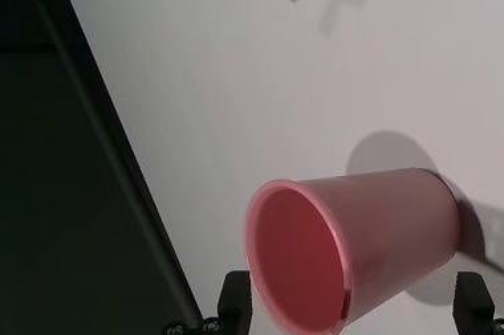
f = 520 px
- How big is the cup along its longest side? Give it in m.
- close to 0.09 m
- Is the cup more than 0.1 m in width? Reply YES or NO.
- NO.
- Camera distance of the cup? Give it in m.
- About 0.19 m from the camera.
